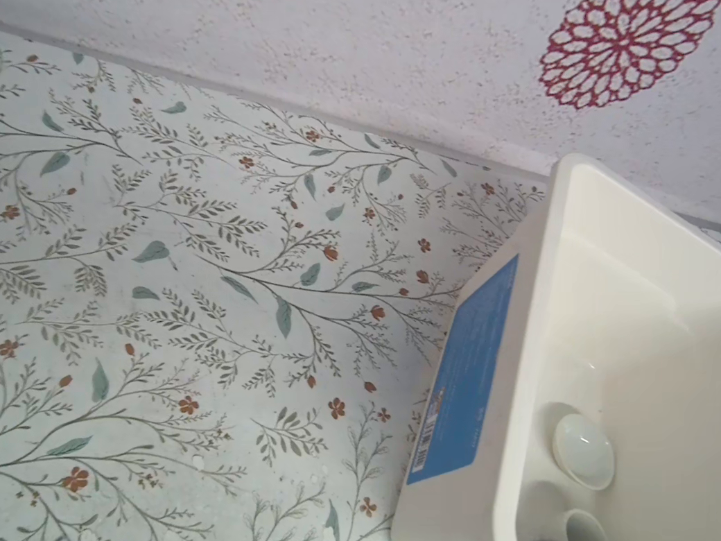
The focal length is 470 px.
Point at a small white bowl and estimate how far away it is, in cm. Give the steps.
Position in the image: (580, 445)
Edges: (566, 474), (601, 430)
Size in pixels = √((601 - 566)² + (474 - 430)²) = 56 px
Physical size ≈ 5.8 cm
Distance from the camera = focal length · physical size / size in pixels = 470 · 5.8 / 56 = 48.7 cm
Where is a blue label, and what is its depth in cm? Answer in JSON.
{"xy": [459, 397], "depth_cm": 36.9}
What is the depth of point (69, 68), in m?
0.472
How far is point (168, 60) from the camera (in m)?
0.530
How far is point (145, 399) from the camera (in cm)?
36.6
